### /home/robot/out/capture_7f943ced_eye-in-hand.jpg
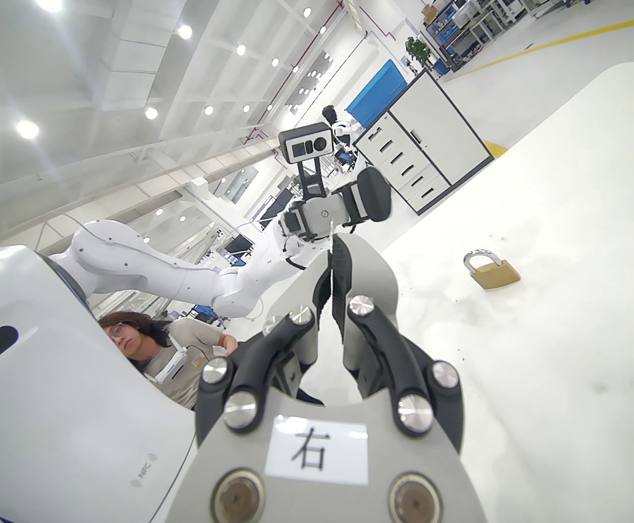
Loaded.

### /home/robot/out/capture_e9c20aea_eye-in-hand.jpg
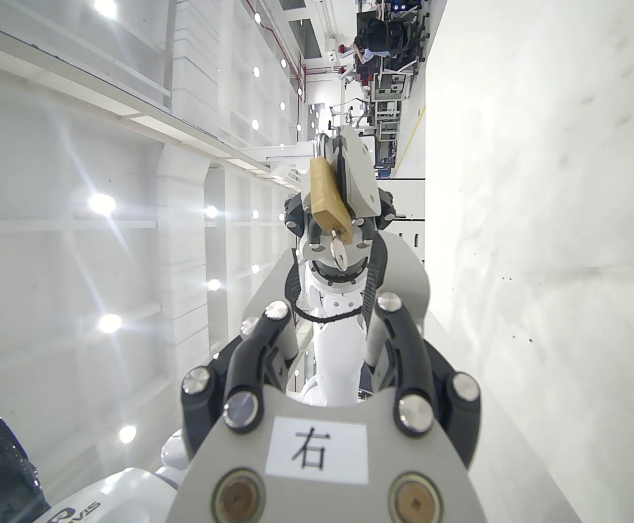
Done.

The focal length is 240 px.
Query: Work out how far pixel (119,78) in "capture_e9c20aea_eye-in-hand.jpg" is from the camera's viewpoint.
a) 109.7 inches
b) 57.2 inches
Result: a
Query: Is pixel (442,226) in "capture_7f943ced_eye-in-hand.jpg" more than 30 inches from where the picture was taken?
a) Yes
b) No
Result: b
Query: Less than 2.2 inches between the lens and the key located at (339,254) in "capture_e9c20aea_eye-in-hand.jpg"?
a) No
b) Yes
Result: a
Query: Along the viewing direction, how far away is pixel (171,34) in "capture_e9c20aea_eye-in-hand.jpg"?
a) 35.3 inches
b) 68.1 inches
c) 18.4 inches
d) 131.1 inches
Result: d
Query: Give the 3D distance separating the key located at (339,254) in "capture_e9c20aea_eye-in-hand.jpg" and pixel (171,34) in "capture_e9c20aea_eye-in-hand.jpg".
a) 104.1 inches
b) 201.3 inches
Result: b
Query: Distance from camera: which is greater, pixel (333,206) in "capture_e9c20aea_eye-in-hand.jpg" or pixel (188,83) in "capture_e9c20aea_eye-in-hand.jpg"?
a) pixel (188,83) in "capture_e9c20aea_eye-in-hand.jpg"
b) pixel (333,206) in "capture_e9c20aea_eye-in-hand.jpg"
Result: a
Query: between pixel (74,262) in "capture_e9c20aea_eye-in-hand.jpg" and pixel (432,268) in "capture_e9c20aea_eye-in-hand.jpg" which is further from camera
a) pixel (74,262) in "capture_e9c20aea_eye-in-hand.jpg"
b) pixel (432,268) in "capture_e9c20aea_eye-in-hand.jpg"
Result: a
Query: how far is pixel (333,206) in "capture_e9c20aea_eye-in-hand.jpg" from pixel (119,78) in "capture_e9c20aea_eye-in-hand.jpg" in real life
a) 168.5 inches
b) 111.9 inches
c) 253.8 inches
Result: a
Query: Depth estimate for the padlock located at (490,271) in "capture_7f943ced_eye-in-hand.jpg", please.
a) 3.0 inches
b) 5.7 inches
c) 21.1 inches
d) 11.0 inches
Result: d
